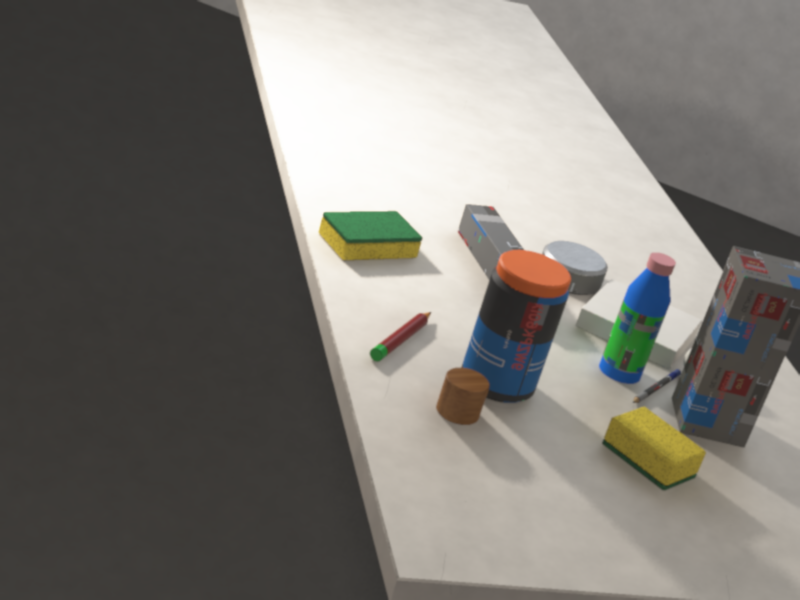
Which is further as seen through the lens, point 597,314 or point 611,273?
point 611,273

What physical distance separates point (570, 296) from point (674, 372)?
0.19m

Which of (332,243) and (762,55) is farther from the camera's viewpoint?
(762,55)

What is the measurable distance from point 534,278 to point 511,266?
0.093 ft

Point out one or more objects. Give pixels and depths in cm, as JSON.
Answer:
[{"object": "box", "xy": [739, 347], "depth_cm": 156.9}, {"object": "pen", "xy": [656, 386], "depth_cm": 168.5}]

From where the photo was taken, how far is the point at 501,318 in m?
1.54

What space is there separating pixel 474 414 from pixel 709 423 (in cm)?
27.8

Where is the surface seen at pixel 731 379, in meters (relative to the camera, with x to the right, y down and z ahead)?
(0.356, 0.085, 1.588)

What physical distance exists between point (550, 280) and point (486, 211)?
38.8 centimetres

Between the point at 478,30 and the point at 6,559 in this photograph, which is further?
the point at 478,30

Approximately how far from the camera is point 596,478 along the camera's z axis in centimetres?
150.1

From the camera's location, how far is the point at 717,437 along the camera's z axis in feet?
5.33

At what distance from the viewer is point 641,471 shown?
60.12 inches

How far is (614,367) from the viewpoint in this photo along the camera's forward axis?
1683mm

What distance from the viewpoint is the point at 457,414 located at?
151.7cm

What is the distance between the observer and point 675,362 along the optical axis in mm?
1764

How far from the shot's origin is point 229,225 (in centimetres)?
358.7

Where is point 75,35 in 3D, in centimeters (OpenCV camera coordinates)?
(-96.7, -78.8, 440.1)
